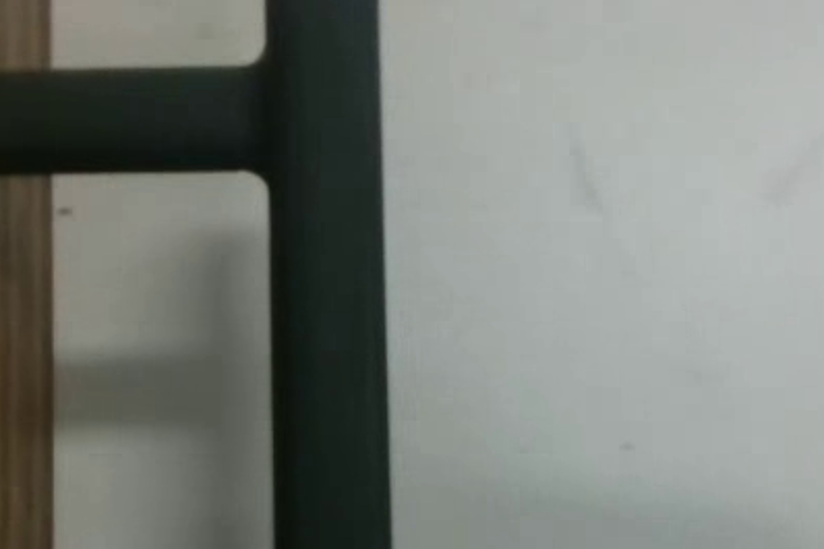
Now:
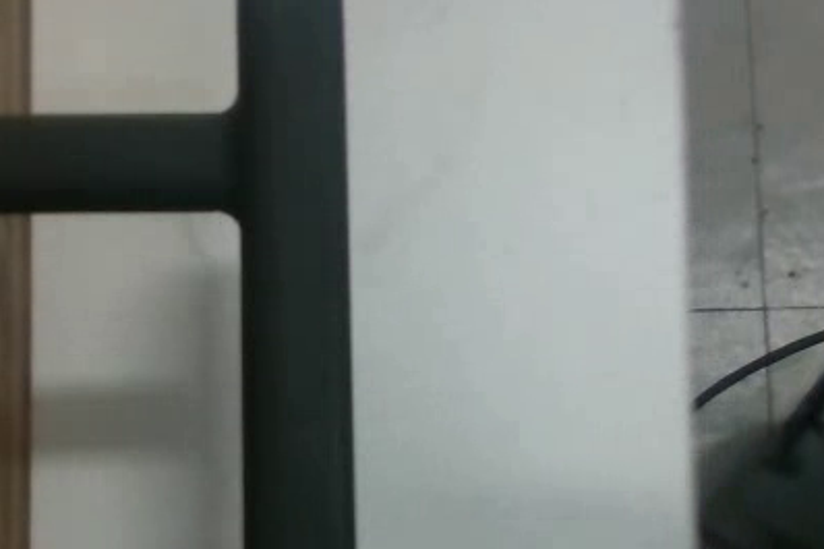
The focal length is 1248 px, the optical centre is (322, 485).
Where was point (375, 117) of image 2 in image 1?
[783, 53]
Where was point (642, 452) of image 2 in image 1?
out of view
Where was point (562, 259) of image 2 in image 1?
out of view
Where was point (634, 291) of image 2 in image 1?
out of view
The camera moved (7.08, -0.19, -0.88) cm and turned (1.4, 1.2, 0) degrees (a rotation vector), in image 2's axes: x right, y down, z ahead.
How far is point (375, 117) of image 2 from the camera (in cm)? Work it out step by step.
Match in image 1: (783, 53)
Lens distortion: small
Without the rotation = (783, 53) rotated by (-1.4, -1.2, 0) degrees = (750, 90)
Disparity in x = 750 - 375 = 375 px
Pixels from centre = 750 - 322 = 428 px
Depth = (focal length * move right - pixels from centre * move ahead) / disparity = (1248 * 7.08 - 428 * (-0.88)) / 375 = (8835.84 - (-376.64)) / 375 = 9212.48 / 375 = 24.6 cm
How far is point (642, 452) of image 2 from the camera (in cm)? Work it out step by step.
Match in image 1: out of view, so can't triangulate
Depth by eye: about 23.8 cm
